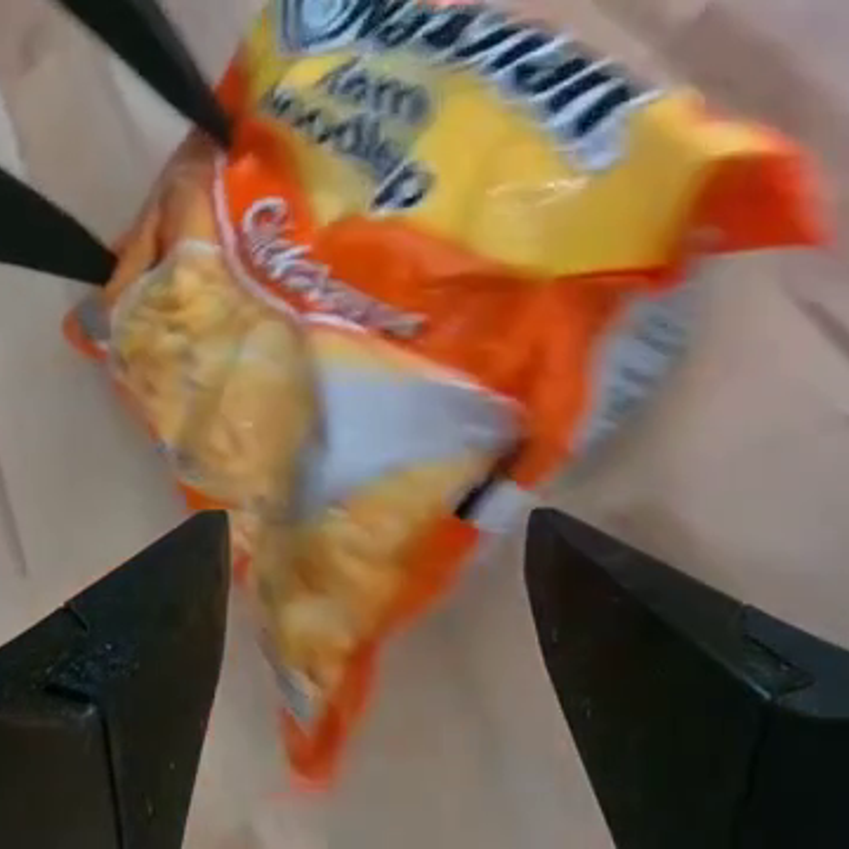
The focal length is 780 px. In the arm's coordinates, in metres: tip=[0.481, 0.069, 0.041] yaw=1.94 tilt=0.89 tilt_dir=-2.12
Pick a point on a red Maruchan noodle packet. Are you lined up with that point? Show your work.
Red Maruchan noodle packet: at (357, 321)
Going straight down, the gripper lands at: (434, 562)
Gap right in the picture: about -0.008 m
Gap up in the picture: about 0.040 m
Picture right, in the arm's axes = (cos(yaw), sin(yaw)) = (cos(1.94), sin(1.94)) = (-0.361, 0.933)
Picture up, in the arm's axes = (-sin(yaw), cos(yaw)) = (-0.933, -0.361)
Move = gap right * picture right + gap up * picture up = -0.008 * (-0.361, 0.933) + 0.040 * (-0.933, -0.361) = (-0.034, -0.022) m
Target = tip + move = (0.481, 0.069) + (-0.034, -0.022) = (0.447, 0.047) m
Length of the move = sqrt((-0.034)^2 + (-0.022)^2) = 0.040 m
Lined up (within 0.02 m)? 0.040 >= 0.02, so no
